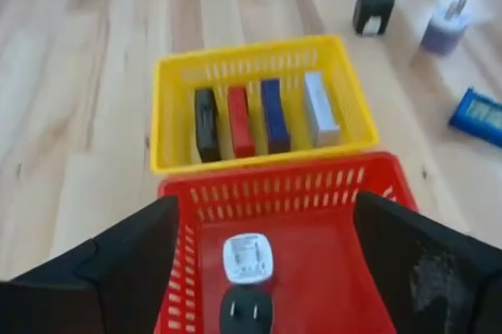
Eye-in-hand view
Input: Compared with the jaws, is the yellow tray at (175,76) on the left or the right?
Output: left
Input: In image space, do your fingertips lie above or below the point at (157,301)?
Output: above
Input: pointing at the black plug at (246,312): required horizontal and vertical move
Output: left 6mm, down 100mm
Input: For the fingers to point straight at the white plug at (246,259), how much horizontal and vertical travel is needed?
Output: left 6mm, down 82mm
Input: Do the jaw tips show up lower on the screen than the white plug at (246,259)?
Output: no
